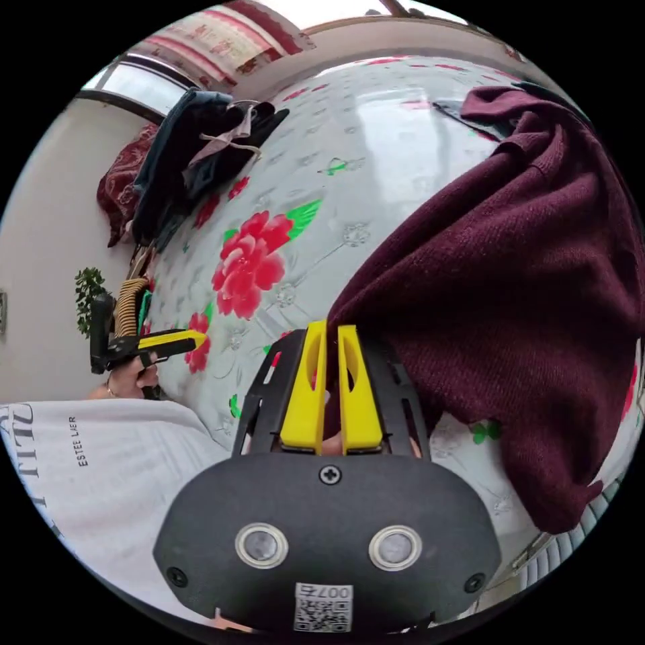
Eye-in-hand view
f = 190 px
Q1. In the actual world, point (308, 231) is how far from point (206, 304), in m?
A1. 0.278 m

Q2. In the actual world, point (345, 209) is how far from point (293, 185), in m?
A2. 0.150 m

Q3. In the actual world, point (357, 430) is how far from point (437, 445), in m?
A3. 0.152 m

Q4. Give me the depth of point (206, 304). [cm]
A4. 37.0 cm

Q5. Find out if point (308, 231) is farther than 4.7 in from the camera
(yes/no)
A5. yes

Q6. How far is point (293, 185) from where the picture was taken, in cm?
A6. 29.6 cm

